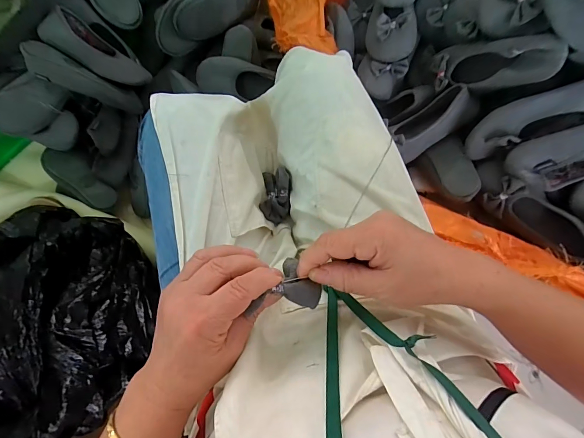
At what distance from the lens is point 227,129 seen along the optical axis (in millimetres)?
464

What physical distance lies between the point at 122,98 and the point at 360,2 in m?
0.587

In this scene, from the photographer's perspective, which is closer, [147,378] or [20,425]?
[147,378]

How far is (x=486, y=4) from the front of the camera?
633 millimetres

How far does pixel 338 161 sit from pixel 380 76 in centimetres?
41.9

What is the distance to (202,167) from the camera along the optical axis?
418 millimetres

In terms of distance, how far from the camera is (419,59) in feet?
2.517

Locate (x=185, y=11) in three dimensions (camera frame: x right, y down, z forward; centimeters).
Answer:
(-22.5, -43.5, 71.1)

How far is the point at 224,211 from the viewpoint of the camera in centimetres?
42.5

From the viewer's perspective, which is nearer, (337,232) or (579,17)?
(337,232)

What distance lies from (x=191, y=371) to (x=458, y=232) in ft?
1.581

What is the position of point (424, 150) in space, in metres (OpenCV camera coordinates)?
(0.254, -0.133, 0.681)

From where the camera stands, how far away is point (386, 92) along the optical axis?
0.747 m

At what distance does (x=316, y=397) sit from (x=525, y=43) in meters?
0.658

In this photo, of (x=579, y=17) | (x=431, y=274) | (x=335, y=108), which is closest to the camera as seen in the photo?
(x=431, y=274)

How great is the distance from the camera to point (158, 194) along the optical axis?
42.5 centimetres

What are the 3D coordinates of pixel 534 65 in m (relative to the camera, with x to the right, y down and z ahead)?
(0.397, -0.253, 0.590)

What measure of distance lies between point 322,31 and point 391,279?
645mm

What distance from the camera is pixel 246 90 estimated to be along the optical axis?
0.767m

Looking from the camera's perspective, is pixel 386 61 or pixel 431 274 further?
pixel 386 61

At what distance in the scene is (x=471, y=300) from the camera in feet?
0.869

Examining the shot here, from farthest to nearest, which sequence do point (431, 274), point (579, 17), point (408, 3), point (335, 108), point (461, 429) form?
point (408, 3) → point (579, 17) → point (335, 108) → point (431, 274) → point (461, 429)

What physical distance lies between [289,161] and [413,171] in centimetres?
37.1
